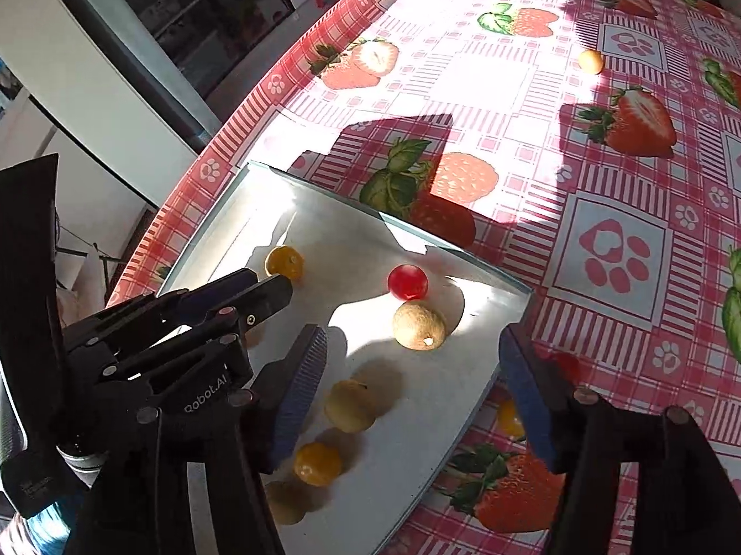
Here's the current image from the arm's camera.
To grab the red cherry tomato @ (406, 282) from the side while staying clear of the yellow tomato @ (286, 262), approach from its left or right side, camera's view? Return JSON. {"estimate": "right"}
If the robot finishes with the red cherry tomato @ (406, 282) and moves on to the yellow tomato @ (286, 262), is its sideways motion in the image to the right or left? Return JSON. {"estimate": "left"}
